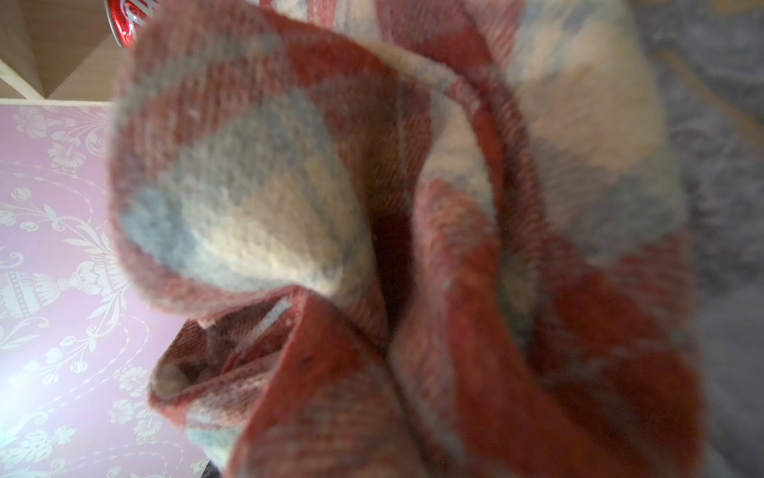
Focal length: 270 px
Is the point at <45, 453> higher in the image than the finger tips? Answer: No.
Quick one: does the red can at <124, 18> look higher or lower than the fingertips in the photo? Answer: The red can at <124, 18> is higher in the photo.
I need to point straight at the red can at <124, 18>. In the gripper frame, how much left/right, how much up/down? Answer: Move 23.7 cm to the left and 14.3 cm up.
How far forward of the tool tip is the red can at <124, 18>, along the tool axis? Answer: 23.4 cm or so.
